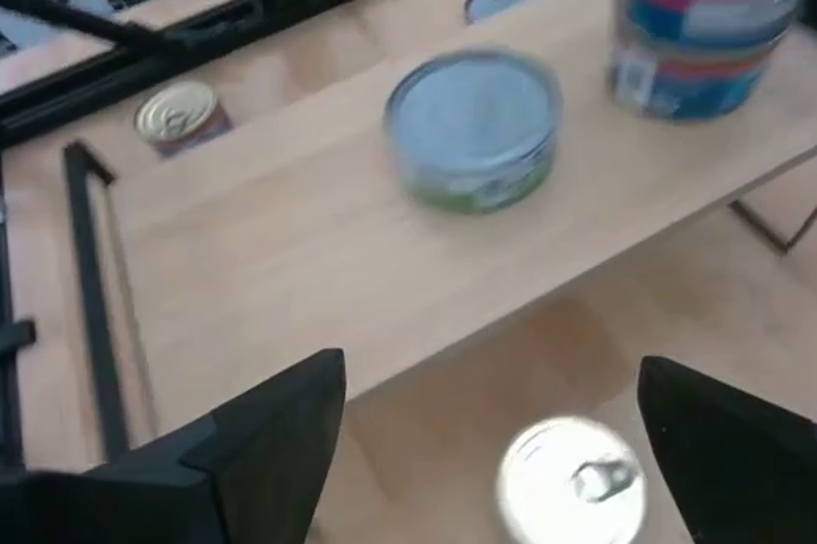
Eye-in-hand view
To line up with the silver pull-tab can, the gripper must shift right.
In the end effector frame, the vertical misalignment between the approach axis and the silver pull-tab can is 156 mm down.
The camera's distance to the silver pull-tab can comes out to 290 mm.
